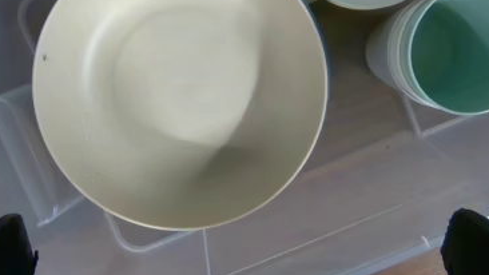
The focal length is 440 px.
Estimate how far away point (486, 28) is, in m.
0.286
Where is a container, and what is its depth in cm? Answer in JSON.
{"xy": [409, 162], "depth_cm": 38.5}
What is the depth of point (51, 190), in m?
0.333
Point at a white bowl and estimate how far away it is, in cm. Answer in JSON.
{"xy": [181, 70], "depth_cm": 34.9}
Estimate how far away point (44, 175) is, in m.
0.328
